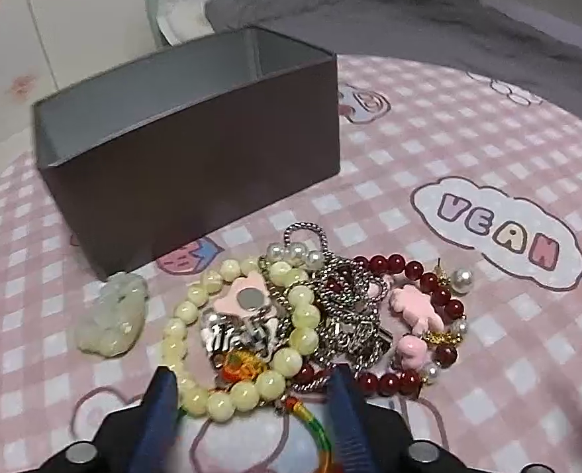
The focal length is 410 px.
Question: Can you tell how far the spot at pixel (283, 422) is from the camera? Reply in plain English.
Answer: 12.6 cm from the camera.

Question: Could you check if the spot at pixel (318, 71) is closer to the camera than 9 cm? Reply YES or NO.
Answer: NO.

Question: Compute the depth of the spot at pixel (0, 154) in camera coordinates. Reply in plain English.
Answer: Estimated at 100.8 cm.

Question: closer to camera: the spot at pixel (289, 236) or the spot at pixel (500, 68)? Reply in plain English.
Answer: Pretty sure it's the spot at pixel (289, 236).

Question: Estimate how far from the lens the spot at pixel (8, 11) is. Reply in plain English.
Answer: 88.4 cm.

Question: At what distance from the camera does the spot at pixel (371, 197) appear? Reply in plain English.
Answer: The camera is 20.5 cm from the spot at pixel (371, 197).

